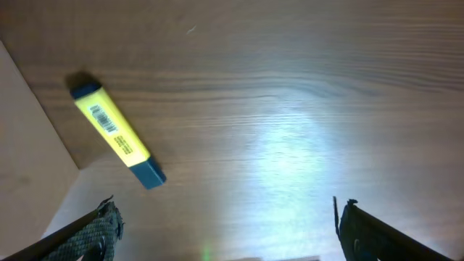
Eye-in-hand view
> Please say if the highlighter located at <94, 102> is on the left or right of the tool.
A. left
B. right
A
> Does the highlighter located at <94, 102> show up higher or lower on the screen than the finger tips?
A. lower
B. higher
B
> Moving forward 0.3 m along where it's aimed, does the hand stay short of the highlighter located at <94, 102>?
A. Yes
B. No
B
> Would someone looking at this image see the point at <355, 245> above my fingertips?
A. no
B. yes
A
